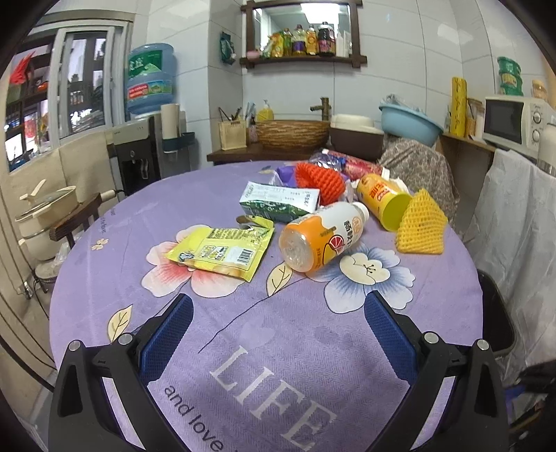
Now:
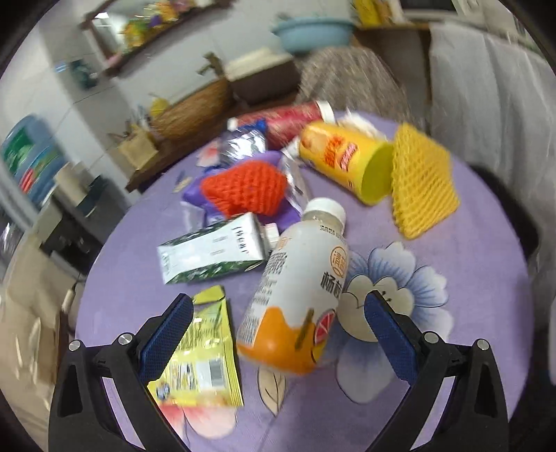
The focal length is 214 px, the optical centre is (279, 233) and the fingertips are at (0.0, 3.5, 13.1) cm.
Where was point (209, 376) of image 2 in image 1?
[238, 256]
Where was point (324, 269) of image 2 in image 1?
[348, 219]
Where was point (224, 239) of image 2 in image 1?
[297, 194]
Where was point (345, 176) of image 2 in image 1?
[377, 203]
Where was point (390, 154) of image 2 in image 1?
[408, 202]
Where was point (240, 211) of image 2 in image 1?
[314, 187]
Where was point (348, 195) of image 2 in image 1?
[374, 221]
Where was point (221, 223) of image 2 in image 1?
[299, 188]
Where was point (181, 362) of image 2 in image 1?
[218, 246]
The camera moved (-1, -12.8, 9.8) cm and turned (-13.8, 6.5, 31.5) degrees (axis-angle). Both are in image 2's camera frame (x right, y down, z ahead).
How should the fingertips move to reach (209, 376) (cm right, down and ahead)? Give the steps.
Match in image 1: (238, 256)
Lens distortion: too large to triangulate
Depth: about 15.2 cm
Right of the camera: about -6.2 cm
Down from the camera: about 12.8 cm
Offset = (right, down, depth) - fingertips = (-6.2, 12.8, 15.2) - (0.0, 3.5, 13.1) = (-6.2, 9.3, 2.1) cm
Between the fingers? no
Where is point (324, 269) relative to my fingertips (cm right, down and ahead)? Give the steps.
Match in image 1: (348, 219)
Lens distortion: small
With the camera's turn undone = (348, 219) rotated by (13.8, -6.5, -31.5) degrees = (294, 139)
Shift in y = 139 - 269 = -130 px
Pixels from centre = 139 - 233 = -94 px
Depth = (focal length * move down - pixels from centre * move ahead) / shift = (214 * (-12.8) - (-94) * 9.8) / (-130) = (-2739.2 - (-921.2)) / (-130) = -1818 / (-130) = 14.0 cm
Right of the camera: about 3.1 cm
Down from the camera: about 2.4 cm
Offset = (right, down, depth) - fingertips = (3.1, 2.4, 14.0) - (0.0, 3.5, 13.1) = (3.1, -1.1, 0.9) cm
Between the fingers? maybe
